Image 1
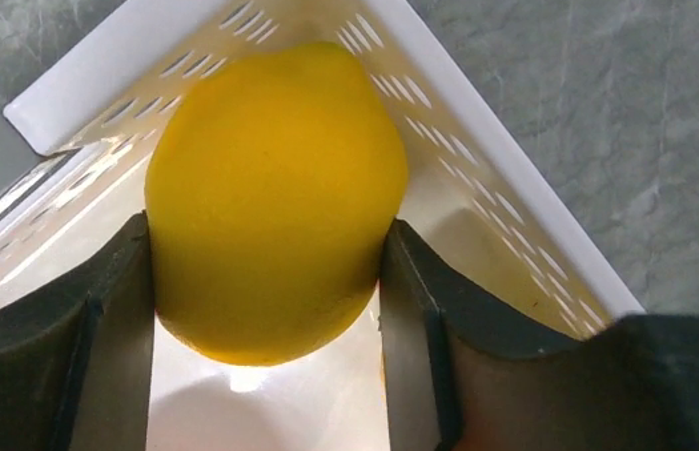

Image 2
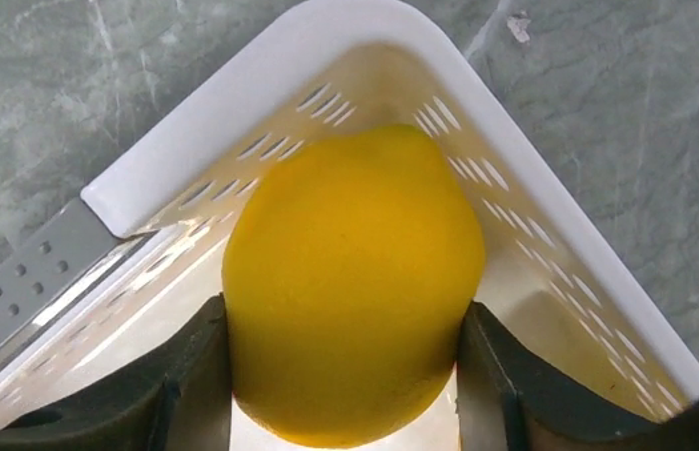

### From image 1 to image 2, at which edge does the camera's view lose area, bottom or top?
bottom

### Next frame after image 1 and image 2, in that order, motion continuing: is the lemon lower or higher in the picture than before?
lower

